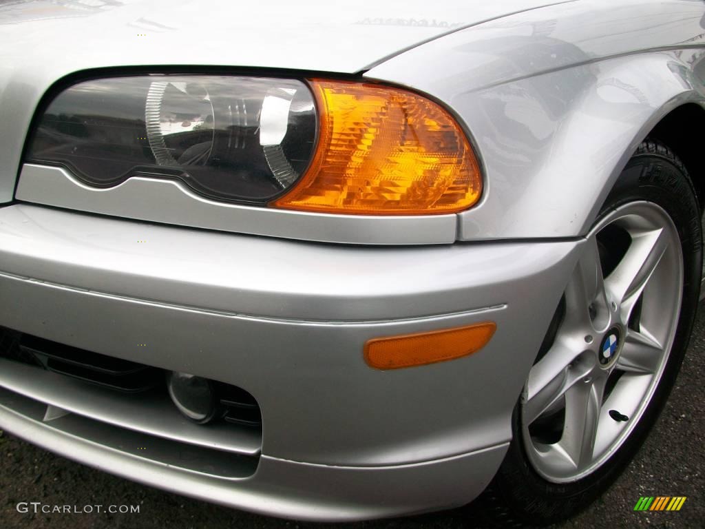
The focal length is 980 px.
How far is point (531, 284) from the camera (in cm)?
119.8
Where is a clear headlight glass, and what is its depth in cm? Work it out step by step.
Location: (184, 133)
Edge pixels: (36, 130), (315, 137)
Span in the image = √((315 − 36)² + (137 − 130)²) = 279 px
Real span ≈ 34.3 cm
Depth = focal length × real span / span in the image = 980 × 34.3 / 279 = 120.5 cm
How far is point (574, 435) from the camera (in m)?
1.491
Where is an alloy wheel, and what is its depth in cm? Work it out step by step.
Location: (606, 344)
Edge pixels: (553, 481), (658, 206)
Span in the image = √((658 − 553)² + (481 − 206)²) = 294 px
Real span ≈ 45.0 cm
Depth = focal length × real span / span in the image = 980 × 45.0 / 294 = 150.0 cm
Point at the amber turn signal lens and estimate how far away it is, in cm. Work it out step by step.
Location: (385, 156)
Edge pixels: (317, 147), (478, 164)
Span in the image = √((478 − 317)² + (164 − 147)²) = 162 px
Real span ≈ 19.1 cm
Depth = focal length × real span / span in the image = 980 × 19.1 / 162 = 115.5 cm
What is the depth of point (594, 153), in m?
1.246
